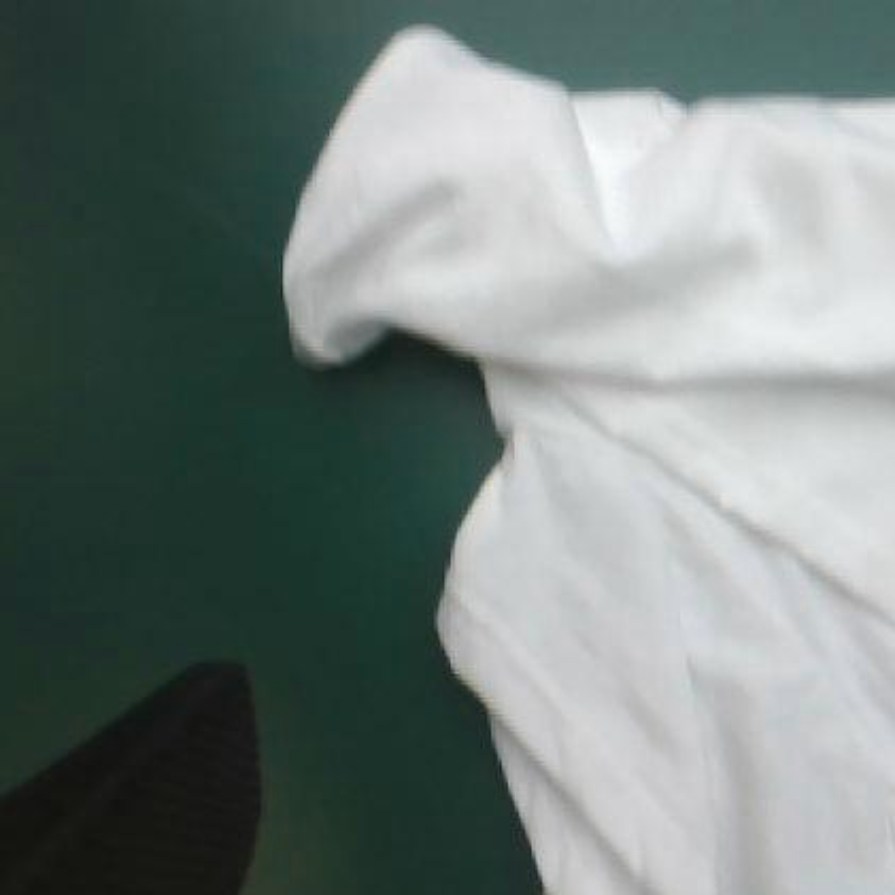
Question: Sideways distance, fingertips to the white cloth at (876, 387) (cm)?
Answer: 9.0 centimetres right

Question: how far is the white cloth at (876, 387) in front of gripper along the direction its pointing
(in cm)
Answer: About 21.3 centimetres

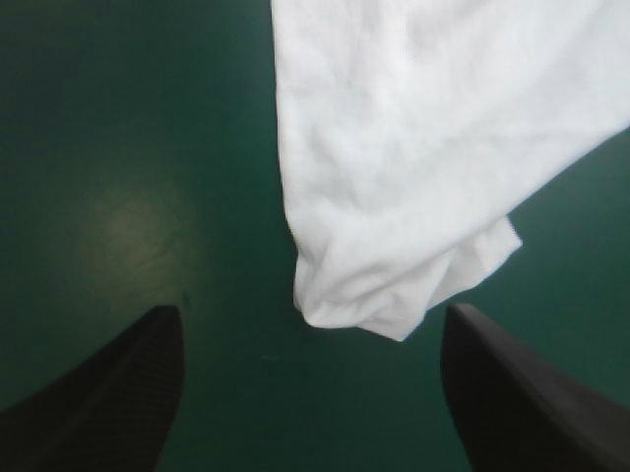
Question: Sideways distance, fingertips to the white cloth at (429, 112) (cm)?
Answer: 5.0 centimetres right

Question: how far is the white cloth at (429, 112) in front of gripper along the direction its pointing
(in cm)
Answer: About 11.1 centimetres

